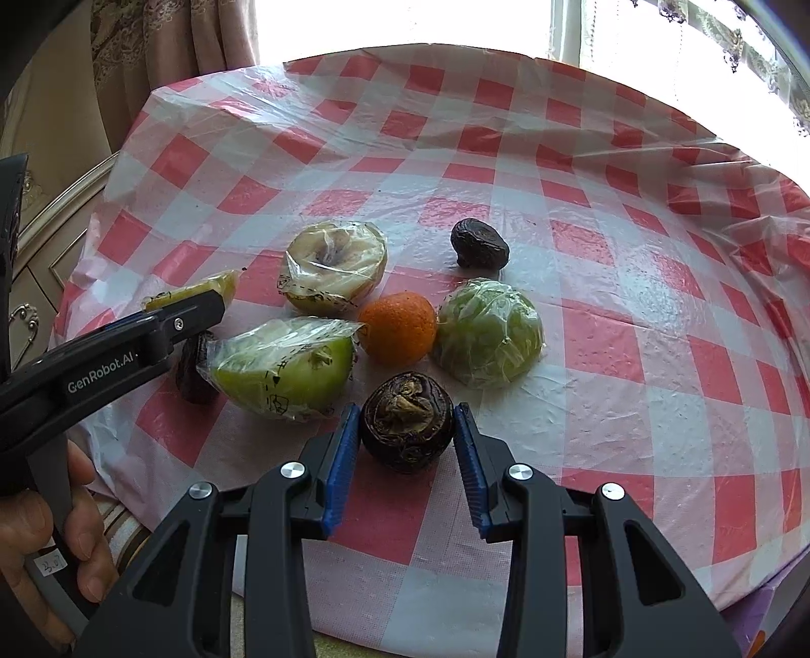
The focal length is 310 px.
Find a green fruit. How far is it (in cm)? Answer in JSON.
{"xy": [490, 330], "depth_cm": 13.4}
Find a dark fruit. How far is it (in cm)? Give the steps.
Position in the image: (406, 419)
Endpoints: (373, 456), (441, 388)
Size in pixels = sqrt((441 - 373)^2 + (456 - 388)^2) = 96 px
True size: about 3.7 cm
Distance = focal length * true size / size in pixels = 310 * 3.7 / 96 = 11.9 cm
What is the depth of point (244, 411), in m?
0.143
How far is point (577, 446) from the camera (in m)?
0.127
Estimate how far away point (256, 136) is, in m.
0.292
